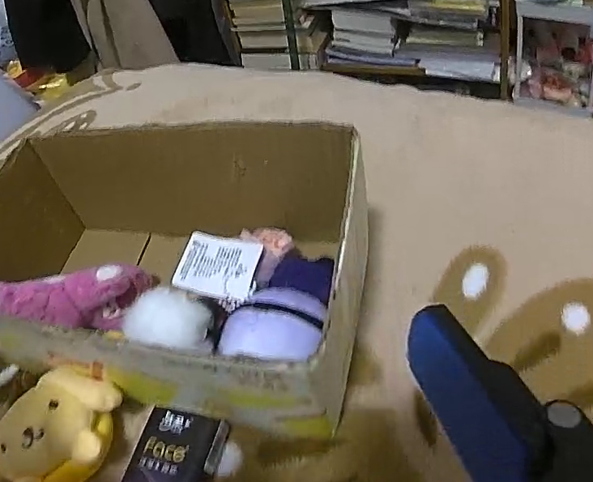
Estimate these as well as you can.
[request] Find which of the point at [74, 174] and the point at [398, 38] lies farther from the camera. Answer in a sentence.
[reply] I think the point at [398, 38].
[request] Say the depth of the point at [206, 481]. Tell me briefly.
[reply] Maybe 257 mm.
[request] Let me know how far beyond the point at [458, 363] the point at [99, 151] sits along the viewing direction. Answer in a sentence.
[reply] My estimate is 229 mm.
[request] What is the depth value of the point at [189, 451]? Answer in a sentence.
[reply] The point at [189, 451] sits about 258 mm away.
